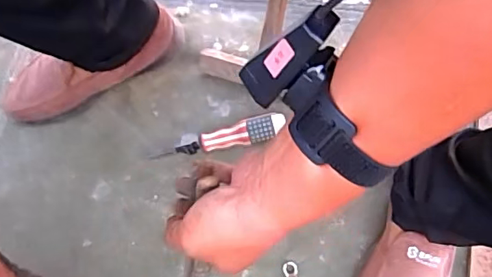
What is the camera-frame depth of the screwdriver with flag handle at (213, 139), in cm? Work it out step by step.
Opposite edges: (154, 159), (285, 122)
Real size across the line of sight ≈ 17.4 cm
Size in the image = √((285 − 154)² + (159 − 122)²) = 136 px
Focal length ≈ 510 px
Depth = focal length × real size ÷ size in the image = 510 × 17.4 ÷ 136 = 65.2 cm
